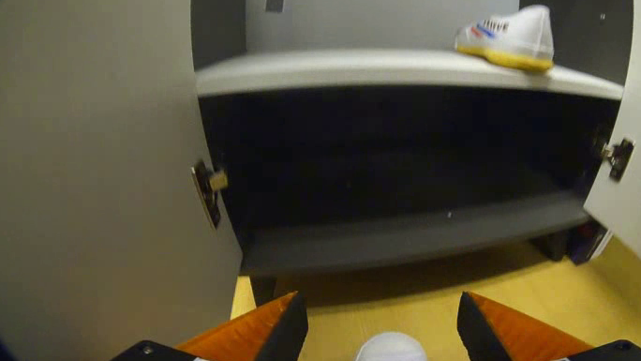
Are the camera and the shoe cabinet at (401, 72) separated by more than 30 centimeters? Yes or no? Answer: No.
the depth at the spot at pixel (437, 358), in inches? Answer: 11 inches.
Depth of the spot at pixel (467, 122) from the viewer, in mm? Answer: 500 millimeters.
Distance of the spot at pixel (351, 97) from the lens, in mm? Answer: 480 millimeters.
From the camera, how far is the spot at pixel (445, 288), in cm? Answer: 37 centimeters.
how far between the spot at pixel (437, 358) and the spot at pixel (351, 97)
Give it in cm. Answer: 45 centimeters.
